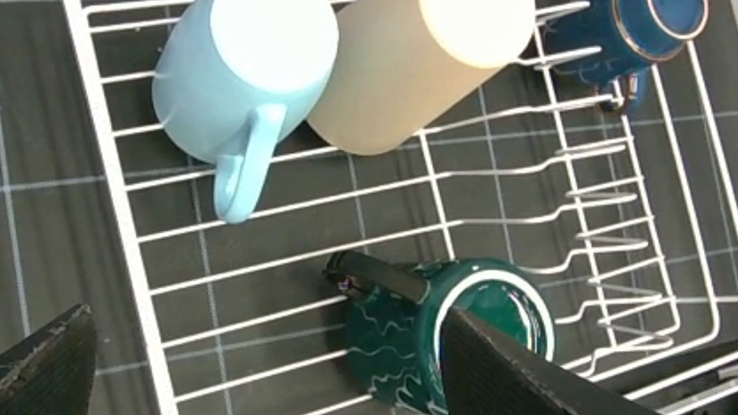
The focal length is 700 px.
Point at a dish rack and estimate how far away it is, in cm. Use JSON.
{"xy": [675, 292], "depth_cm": 52.0}
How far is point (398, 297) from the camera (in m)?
0.352
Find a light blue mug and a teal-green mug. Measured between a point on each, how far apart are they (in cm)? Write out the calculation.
Light blue mug: pixel (248, 60), depth ≈ 29.3 cm
Teal-green mug: pixel (399, 308), depth ≈ 35.1 cm
Offset across the image ≈ 13.3 cm
Depth offset = 35.1 - 29.3 = 5.8 cm
Straight-line distance = sqrt(offset across the image^2 + depth offset^2) = sqrt(13.3^2 + 5.8^2) = 14.5 cm
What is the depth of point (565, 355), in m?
0.480
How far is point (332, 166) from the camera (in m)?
0.442
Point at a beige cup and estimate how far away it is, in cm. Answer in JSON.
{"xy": [451, 18], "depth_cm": 29.7}
